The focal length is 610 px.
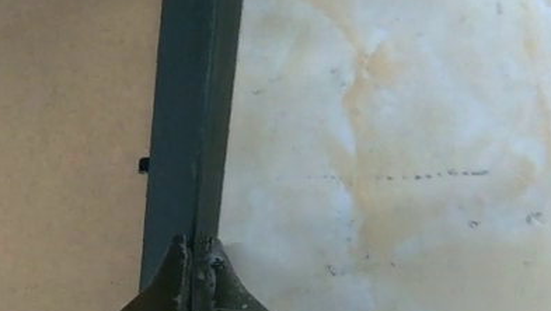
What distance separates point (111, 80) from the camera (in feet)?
0.528

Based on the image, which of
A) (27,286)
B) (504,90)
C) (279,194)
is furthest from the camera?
(27,286)

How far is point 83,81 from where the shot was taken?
165mm

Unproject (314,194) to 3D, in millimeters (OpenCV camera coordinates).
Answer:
(9, 10, 153)

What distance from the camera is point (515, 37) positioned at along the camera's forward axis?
0.437 feet

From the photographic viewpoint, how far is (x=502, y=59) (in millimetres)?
135

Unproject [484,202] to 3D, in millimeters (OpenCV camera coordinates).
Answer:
(45, 10, 140)

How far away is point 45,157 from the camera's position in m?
0.173

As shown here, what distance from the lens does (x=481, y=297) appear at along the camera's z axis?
143 mm

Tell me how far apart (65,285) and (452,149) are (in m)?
0.116

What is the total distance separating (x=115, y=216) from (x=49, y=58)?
0.049 meters

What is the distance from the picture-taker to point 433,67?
0.457 feet

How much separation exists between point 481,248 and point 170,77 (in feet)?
0.276

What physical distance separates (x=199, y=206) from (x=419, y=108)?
0.058 metres

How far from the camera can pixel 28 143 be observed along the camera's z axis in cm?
17.5

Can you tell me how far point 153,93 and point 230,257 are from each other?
4.8 cm

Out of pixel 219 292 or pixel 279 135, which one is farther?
pixel 279 135

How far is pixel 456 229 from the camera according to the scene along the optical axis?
14.2 cm

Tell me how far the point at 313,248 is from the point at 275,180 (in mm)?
20

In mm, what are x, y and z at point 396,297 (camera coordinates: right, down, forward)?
(28, 34, 149)

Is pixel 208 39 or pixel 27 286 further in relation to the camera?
pixel 27 286

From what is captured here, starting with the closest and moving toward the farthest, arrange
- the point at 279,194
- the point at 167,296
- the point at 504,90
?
the point at 167,296 < the point at 504,90 < the point at 279,194

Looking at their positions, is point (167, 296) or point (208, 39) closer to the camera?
point (167, 296)
